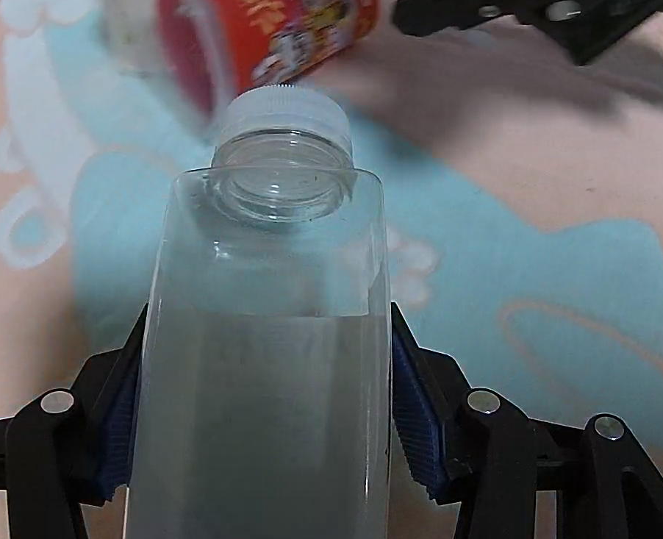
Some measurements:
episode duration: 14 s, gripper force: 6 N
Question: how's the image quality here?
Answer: Dim and a bit soft, background blurry.

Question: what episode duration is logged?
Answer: The logged episode duration is 14 s.

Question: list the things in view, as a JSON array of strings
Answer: ["clear bottle with white cap", "black gripper fingers with blue pads", "red printed container", "black mechanical part at top right", "blue and peach patterned cloth"]

Question: Compute the depth of the red printed can at (267, 16) in camera coordinates. Report lengths in cm. Leave out the unit.
Answer: 16.9

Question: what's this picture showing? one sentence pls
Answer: A clear, flat-sided bottle with a white cap and cloudy liquid inside sits between two black gripper fingers, over a blue and peach patterned cloth with a red printed container behind it.

